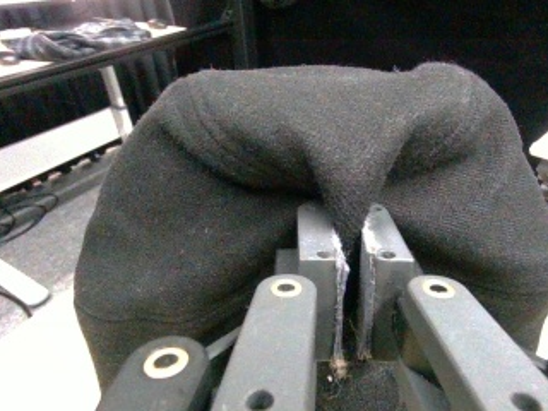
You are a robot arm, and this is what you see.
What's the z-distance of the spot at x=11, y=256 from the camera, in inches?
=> 65.2 inches
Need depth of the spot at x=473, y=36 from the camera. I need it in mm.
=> 1030 millimeters
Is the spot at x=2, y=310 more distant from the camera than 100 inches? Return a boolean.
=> false
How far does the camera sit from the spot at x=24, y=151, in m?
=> 1.612 meters
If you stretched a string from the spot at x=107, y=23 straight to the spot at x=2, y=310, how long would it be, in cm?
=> 108.7 centimeters
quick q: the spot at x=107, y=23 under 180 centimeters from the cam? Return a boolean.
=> true
